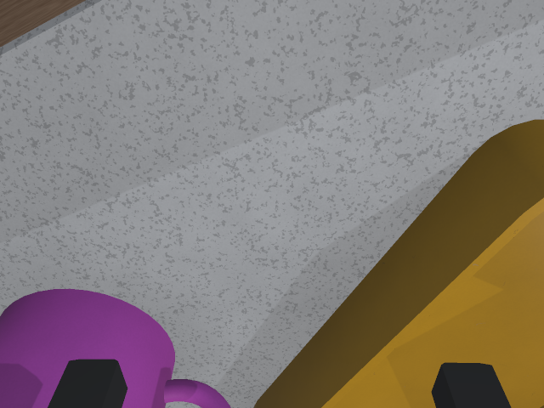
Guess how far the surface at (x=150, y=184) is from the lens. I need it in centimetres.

Approximately 16.5 cm.

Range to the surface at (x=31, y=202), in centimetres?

Around 17.0 cm.

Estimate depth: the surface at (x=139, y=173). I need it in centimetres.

That's 16.2 cm.

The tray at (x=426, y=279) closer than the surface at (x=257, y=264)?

Yes.

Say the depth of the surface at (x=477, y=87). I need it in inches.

The surface at (x=477, y=87) sits about 5.6 in away.

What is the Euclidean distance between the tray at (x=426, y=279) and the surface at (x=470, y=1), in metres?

About 0.091 m apart.

